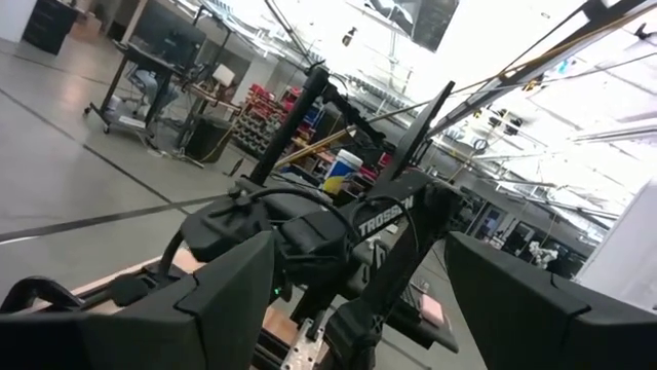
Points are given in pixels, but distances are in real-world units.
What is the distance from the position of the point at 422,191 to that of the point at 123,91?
4.176m

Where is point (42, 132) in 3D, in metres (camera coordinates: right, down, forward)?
(-2.399, -0.466, 2.731)

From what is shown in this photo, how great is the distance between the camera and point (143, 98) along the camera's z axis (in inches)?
146.34

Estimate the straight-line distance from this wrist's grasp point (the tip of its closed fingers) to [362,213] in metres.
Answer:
0.312

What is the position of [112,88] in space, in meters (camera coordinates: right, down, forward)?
(-2.317, -1.050, 3.484)

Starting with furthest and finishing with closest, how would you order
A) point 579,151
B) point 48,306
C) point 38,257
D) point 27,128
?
1. point 579,151
2. point 27,128
3. point 38,257
4. point 48,306

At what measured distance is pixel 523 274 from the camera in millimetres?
74

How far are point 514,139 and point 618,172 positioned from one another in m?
1.239

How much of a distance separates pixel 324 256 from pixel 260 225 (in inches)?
3.43

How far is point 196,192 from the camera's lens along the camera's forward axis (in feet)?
10.829

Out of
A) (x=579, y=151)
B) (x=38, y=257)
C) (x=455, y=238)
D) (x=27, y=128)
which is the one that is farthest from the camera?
(x=579, y=151)

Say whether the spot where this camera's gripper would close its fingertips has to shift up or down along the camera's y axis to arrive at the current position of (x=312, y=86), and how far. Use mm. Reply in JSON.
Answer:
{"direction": "up", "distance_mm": 298}

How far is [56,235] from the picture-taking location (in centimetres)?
183.2

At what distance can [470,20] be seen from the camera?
329.6cm

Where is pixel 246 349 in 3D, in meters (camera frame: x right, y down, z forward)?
(-0.021, 0.040, 0.082)

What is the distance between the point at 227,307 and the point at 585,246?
559.4cm

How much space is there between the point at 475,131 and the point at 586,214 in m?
1.816

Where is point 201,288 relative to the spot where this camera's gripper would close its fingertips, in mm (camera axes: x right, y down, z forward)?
(-36, 1, -42)

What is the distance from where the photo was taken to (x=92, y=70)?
176.58 inches

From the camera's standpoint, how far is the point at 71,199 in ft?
7.090

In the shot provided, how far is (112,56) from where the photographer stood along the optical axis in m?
4.734

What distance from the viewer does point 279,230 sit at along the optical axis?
37.9cm

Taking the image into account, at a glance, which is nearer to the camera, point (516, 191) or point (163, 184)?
point (163, 184)

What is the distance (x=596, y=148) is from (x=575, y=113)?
1.910 feet

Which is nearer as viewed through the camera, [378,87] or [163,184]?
[163,184]

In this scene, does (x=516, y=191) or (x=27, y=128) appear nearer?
(x=27, y=128)

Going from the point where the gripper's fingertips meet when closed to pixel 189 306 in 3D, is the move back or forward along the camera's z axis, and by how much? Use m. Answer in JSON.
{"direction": "back", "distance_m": 0.049}
